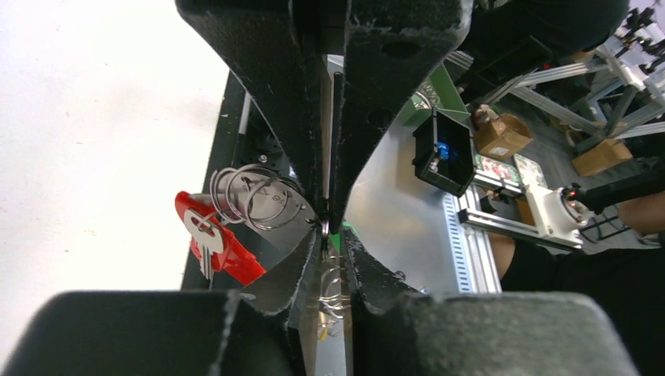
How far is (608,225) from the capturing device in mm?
3666

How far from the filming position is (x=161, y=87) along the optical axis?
558 mm

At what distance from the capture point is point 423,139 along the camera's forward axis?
76.4cm

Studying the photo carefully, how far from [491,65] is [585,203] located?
1.12m

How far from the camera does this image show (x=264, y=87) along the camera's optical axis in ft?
0.27

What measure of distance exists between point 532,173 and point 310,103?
3.23m

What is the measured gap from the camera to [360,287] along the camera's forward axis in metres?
0.08

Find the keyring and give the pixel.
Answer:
[239,262]

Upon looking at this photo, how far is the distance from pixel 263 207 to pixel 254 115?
1.658 feet

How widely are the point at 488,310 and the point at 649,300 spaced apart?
983 millimetres

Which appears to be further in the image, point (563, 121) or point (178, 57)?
point (563, 121)

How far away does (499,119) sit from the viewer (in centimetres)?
248.4

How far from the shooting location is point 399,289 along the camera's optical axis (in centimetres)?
7.9

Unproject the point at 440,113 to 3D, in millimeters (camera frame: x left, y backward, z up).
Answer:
(-237, -778, 178)

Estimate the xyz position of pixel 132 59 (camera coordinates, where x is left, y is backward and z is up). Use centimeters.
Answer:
(33.8, -55.5, 21.7)

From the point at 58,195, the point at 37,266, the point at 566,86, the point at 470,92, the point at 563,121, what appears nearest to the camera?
the point at 37,266

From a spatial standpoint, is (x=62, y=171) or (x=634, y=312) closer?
(x=62, y=171)

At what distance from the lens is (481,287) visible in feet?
2.29
